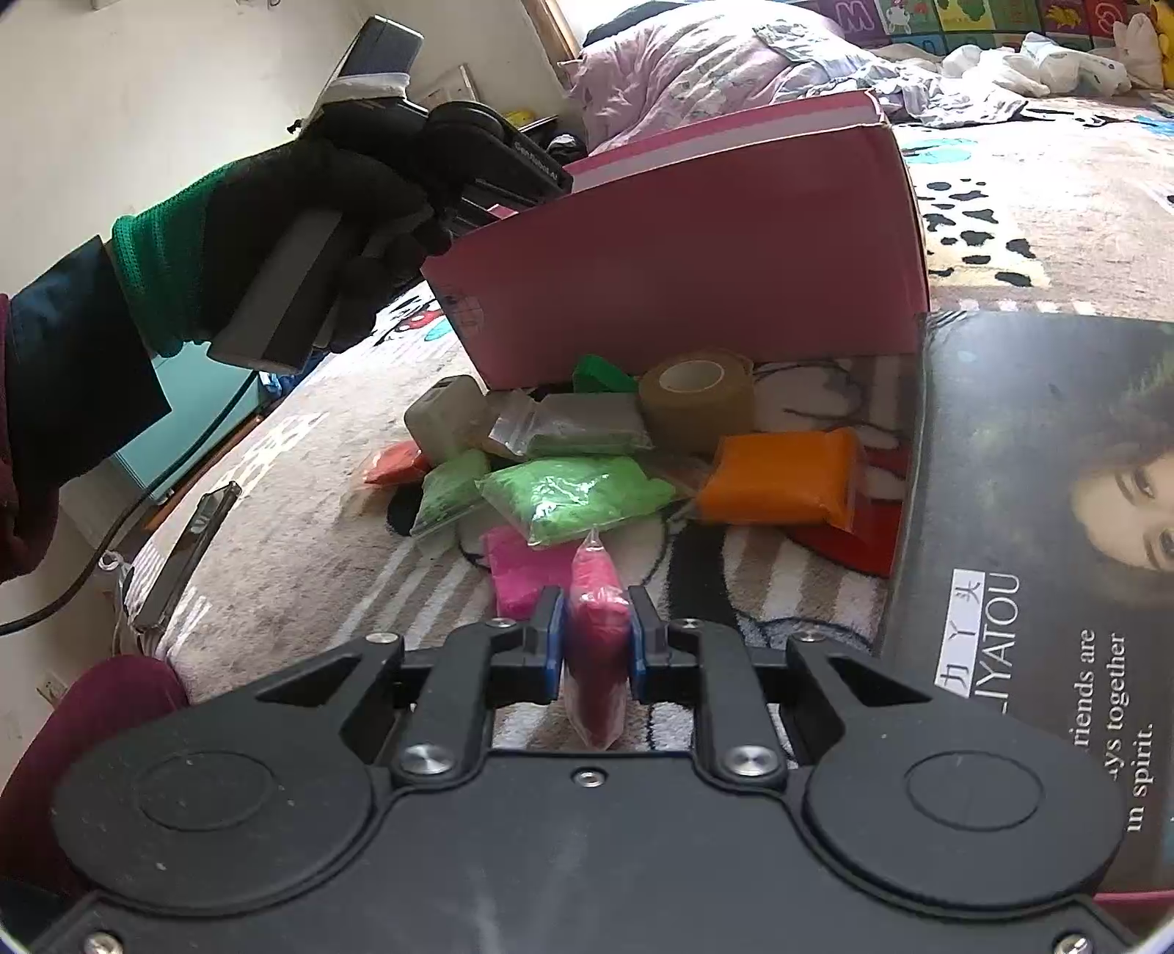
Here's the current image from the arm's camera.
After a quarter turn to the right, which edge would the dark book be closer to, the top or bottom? Bottom.
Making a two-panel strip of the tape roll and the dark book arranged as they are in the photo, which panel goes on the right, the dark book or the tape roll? The dark book.
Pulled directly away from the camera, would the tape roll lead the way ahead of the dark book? Yes.
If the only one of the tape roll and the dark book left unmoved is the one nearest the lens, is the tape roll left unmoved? No.
